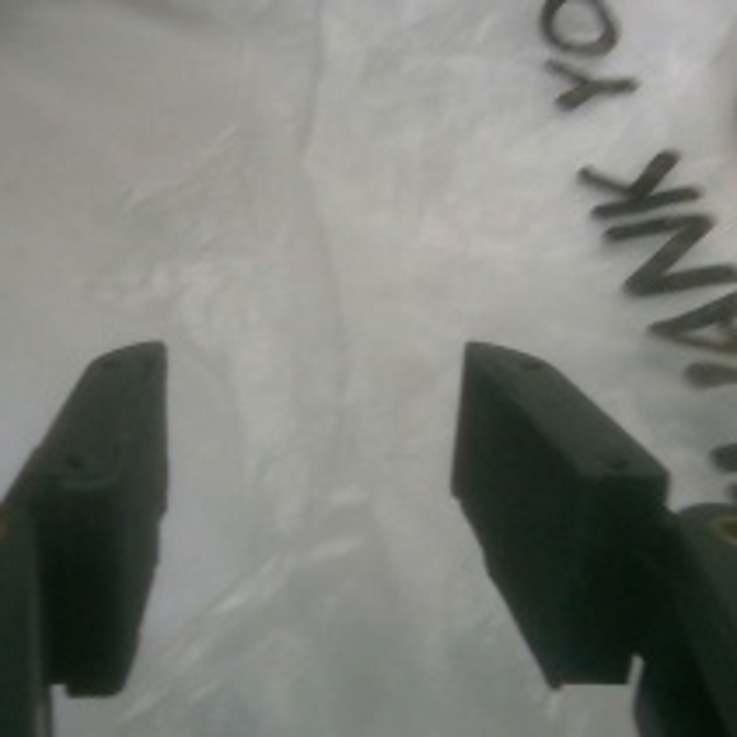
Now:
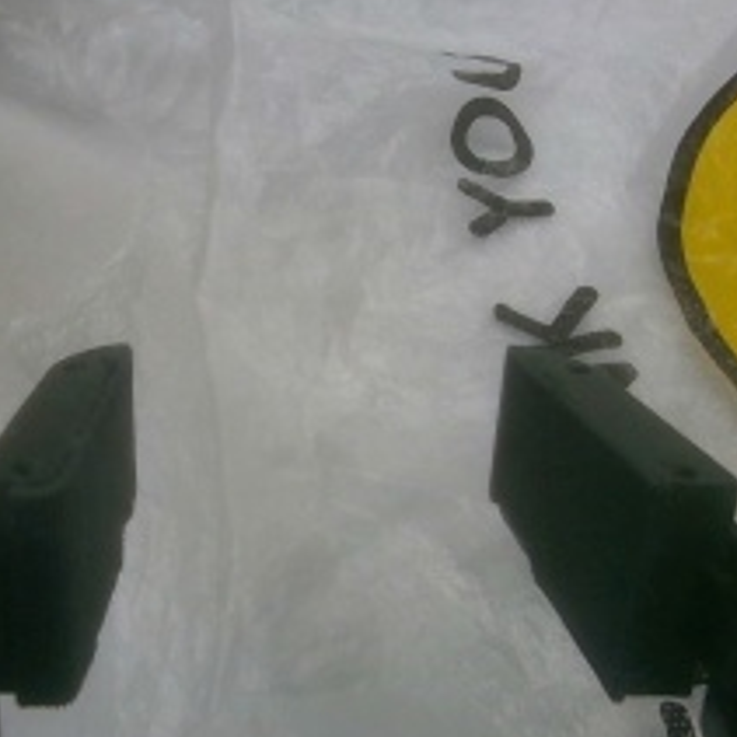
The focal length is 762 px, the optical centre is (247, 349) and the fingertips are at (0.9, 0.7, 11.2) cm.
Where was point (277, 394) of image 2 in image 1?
[379, 242]
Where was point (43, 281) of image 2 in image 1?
[159, 158]
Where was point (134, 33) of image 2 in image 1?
out of view
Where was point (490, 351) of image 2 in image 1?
[573, 208]
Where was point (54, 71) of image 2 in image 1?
out of view
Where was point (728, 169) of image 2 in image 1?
out of view
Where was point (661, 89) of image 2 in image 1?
out of view
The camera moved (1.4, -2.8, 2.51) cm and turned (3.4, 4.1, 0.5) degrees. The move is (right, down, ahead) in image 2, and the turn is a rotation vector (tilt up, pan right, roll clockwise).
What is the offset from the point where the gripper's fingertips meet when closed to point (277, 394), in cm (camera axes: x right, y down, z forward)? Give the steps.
In image 1: (379, 242)
Lens distortion: small
With the camera's turn undone = (379, 242) rotated by (-3.4, -4.1, -0.5) degrees = (322, 288)
Shift in y = 288 - 394 = -106 px
Pixels from centre = 288 - 349 = -61 px
Depth = (focal length · move down - pixels from centre · move ahead) / shift = (762 · (-2.8) - (-61) · 2.51) / (-106) = (-2133.6 - (-153.11)) / (-106) = -1980.49 / (-106) = 18.7 cm
Right of the camera = (x - centre x) · depth / focal length = (277 - 247) · 18.7 / 762 = 0.7 cm
Down from the camera = (y - centre y) · depth / focal length = (394 - 349) · 18.7 / 762 = 1.1 cm
From the fingertips = (right, down, depth) - fingertips = (0.7, 1.1, 18.7) - (0.9, 0.7, 11.2) = (-0.2, 0.4, 7.5) cm
Between the fingers? no
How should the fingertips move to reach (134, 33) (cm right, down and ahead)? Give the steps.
In image 1: out of view, so can't triangulate
Estimated depth ≈ 29.4 cm
Right of the camera = (x - centre x) · depth / focal length = (134 - 247) · 29.4 / 762 = -4.4 cm
Down from the camera = (y - centre y) · depth / focal length = (33 - 349) · 29.4 / 762 = -12.2 cm
From the fingertips = (right, down, depth) - fingertips = (-4.4, -12.2, 29.4) - (0.9, 0.7, 11.2) = (-5.3, -12.9, 18.2) cm
Between the fingers? no
